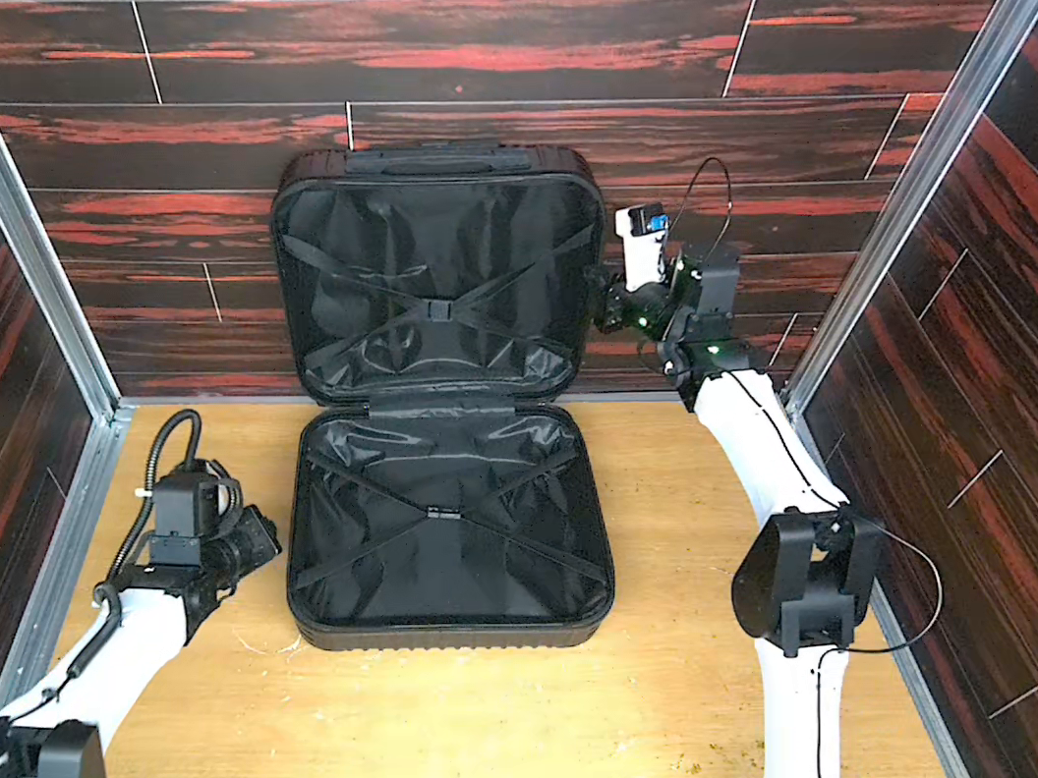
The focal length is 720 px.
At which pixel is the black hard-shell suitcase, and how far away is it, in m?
(438, 300), 0.978 m
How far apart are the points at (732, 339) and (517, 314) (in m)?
0.387
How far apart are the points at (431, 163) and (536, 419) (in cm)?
40.8
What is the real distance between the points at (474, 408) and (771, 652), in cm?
56.3
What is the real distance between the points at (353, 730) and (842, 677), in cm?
53.3
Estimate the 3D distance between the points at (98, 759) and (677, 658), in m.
0.724
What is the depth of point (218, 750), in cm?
86.5
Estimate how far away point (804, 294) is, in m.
1.095
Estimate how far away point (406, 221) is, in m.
0.954
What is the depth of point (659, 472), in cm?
113.0
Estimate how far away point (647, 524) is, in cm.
107.6
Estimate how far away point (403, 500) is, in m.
0.985
